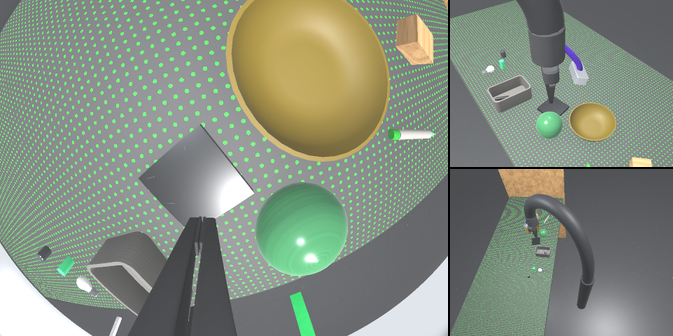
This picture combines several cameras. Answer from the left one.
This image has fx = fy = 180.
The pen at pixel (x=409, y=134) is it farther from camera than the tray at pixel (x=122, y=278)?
no
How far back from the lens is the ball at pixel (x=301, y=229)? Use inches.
3.4
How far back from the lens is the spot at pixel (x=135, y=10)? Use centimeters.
9.5
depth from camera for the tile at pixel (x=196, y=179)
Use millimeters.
132
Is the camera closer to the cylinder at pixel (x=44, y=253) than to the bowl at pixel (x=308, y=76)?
no
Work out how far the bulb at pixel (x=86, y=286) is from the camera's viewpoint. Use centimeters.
18.0
